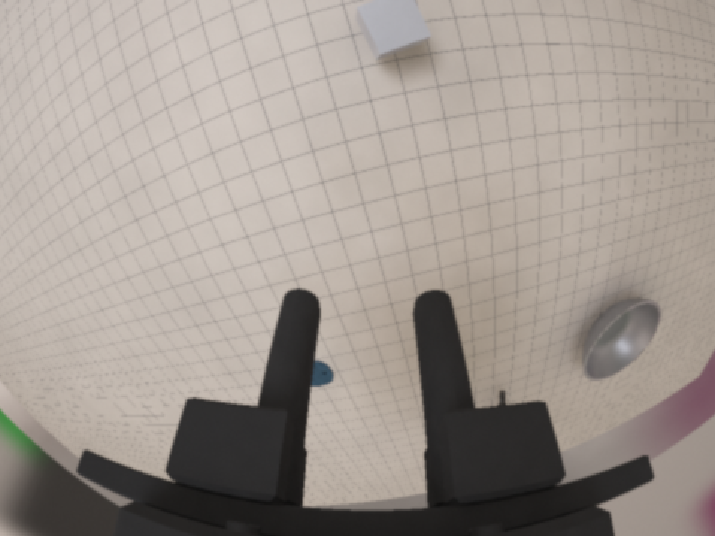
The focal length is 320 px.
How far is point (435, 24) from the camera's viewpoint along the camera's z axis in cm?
12.4

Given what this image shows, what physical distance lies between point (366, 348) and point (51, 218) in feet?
0.871

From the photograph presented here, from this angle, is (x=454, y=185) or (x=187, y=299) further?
(x=187, y=299)

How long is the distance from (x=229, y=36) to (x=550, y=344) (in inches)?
12.31

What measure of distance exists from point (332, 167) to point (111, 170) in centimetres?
14.1

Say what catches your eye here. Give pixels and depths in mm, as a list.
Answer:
- block (391,26): 107 mm
- key (321,374): 236 mm
- bowl (620,336): 232 mm

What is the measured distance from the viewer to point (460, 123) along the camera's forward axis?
151 millimetres

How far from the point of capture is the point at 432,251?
18.9 centimetres

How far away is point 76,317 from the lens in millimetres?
212

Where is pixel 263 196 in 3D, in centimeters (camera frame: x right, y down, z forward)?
(-5.2, -3.9, 16.9)

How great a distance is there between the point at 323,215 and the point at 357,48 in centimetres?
9.1

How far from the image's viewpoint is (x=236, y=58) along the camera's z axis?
0.130 metres

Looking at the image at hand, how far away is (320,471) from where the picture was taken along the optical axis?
0.336 m

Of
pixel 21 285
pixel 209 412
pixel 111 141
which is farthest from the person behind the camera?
pixel 21 285

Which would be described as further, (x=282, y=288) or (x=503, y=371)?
(x=503, y=371)

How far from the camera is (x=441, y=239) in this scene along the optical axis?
0.606ft

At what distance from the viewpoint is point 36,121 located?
12.8cm

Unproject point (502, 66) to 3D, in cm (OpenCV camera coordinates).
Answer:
(7.5, -10.6, 13.4)
